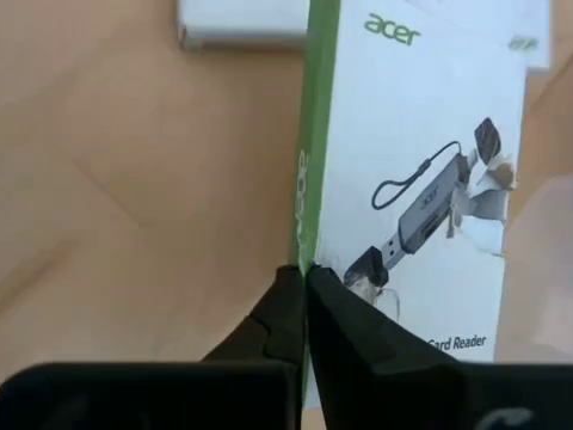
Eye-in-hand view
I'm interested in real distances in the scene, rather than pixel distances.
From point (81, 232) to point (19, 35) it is 2.6 inches.
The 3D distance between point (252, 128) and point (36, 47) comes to 3.0 inches.
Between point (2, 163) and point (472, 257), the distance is 6.4 inches.
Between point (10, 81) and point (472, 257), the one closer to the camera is point (10, 81).
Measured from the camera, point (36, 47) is 4.6 inches away.
